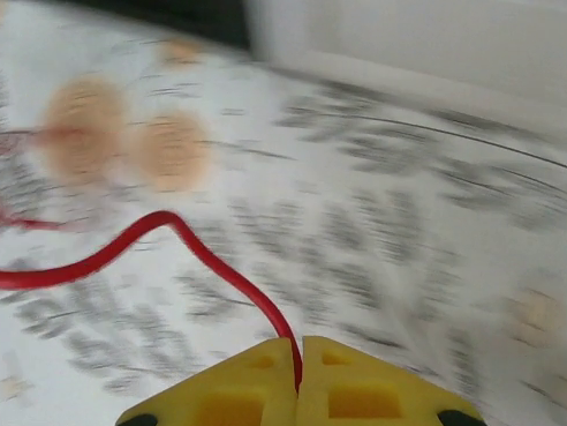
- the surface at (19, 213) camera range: 18 centimetres.
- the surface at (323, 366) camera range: 8 centimetres.
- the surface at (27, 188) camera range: 18 centimetres.
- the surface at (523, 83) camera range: 8 centimetres.
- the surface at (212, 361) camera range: 15 centimetres.
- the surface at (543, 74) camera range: 8 centimetres.
